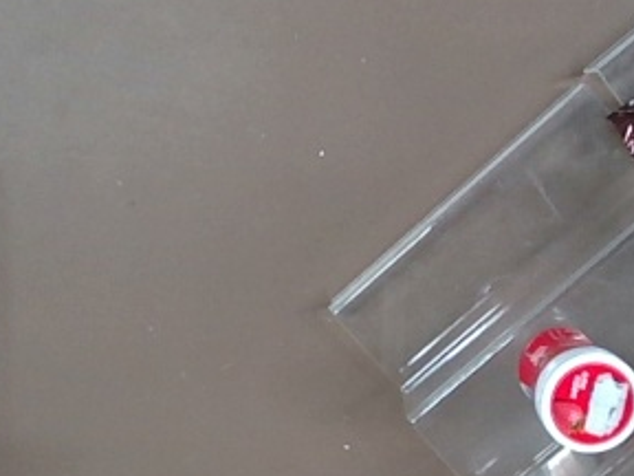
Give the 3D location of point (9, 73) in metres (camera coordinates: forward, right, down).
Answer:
(0.623, -0.208, -0.111)

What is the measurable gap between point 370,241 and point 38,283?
23.7 cm

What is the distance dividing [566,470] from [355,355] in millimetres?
166

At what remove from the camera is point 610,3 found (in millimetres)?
578

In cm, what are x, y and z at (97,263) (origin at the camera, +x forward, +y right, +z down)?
(62.7, -15.4, 1.8)

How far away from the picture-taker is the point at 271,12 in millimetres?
599

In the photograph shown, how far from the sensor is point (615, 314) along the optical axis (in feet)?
1.93

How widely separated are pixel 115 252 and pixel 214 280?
2.86 inches

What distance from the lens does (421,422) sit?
0.58 m

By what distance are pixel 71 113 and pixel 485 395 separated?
0.34 metres

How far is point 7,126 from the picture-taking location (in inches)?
24.64

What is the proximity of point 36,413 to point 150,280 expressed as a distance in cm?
13.1

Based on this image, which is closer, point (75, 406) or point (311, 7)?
point (311, 7)

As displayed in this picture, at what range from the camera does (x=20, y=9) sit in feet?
2.03

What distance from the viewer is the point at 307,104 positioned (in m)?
0.60

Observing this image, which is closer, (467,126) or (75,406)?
(467,126)

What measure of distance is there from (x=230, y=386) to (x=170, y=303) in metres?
0.07

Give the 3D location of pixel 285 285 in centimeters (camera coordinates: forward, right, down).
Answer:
(61.4, -2.2, 3.4)

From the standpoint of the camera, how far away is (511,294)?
1.941 feet

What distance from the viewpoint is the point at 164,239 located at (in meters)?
0.62

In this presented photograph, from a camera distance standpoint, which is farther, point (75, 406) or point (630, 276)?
point (75, 406)
